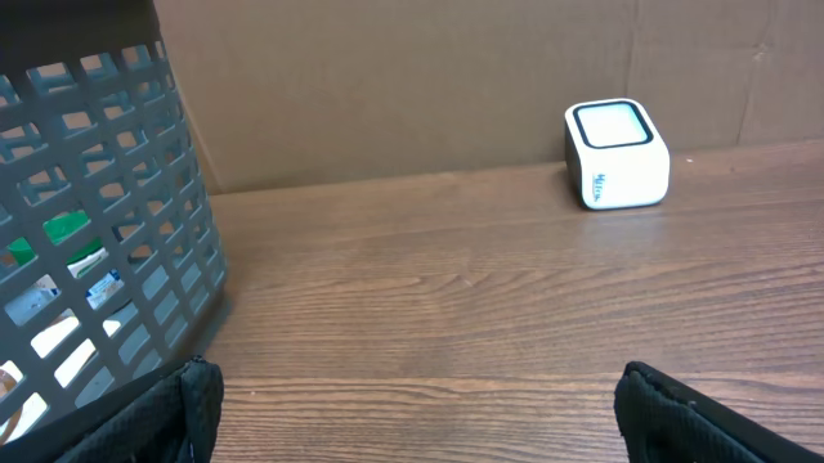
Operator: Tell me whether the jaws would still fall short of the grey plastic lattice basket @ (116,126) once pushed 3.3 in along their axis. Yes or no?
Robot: Yes.
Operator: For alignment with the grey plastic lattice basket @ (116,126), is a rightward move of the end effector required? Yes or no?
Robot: No.
